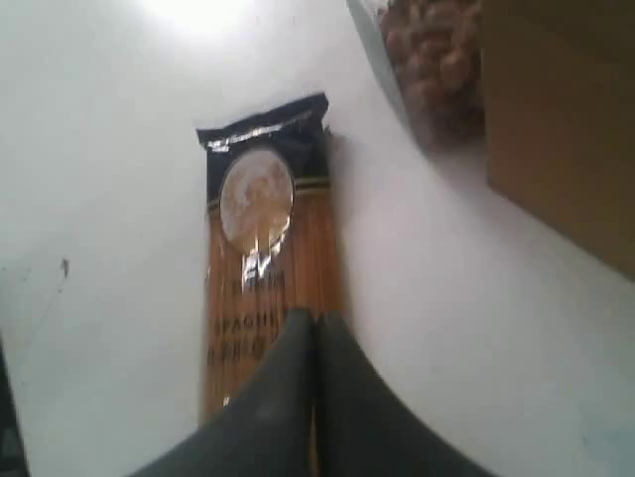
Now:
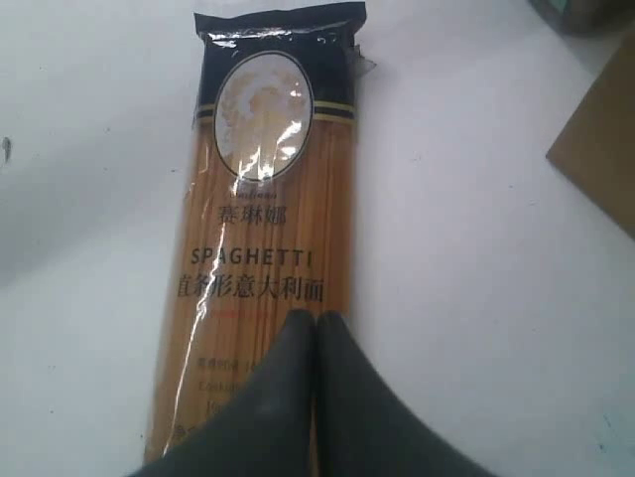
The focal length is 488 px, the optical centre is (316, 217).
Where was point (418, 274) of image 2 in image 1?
[407, 309]
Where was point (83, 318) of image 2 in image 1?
[138, 397]
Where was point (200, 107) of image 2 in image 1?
[209, 204]
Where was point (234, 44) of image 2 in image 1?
[228, 148]
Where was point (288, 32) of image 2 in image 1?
[267, 130]
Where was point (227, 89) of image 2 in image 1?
[225, 186]
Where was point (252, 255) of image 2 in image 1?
[261, 319]
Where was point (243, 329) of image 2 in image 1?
hidden
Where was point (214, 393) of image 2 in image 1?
hidden
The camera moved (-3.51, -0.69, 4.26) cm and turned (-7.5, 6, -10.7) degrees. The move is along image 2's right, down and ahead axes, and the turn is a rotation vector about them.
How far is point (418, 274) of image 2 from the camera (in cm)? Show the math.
In image 1: (407, 309)
Lens distortion: small
With the camera's turn undone = (407, 309) rotated by (7.5, -6, 10.7) degrees = (342, 254)
Disparity in x = 342 - 418 = -76 px
Pixels from centre = 342 - 316 = 26 px
Depth = (focal length · move right - pixels from centre · move ahead) / disparity = (488 · (-3.51) - 26 · 4.26) / (-76) = (-1712.88 - 110.76) / (-76) = -1823.64 / (-76) = 24.0 cm
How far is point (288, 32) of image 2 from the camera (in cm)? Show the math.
In image 1: (267, 130)
Lens distortion: small
With the camera's turn undone = (267, 130) rotated by (7.5, -6, 10.7) degrees = (236, 48)
Disparity in x = 236 - 288 = -52 px
Pixels from centre = 236 - 316 = -80 px
Depth = (focal length · move right - pixels from centre · move ahead) / disparity = (488 · (-3.51) - (-80) · 4.26) / (-52) = (-1712.88 - (-340.8)) / (-52) = -1372.08 / (-52) = 26.4 cm
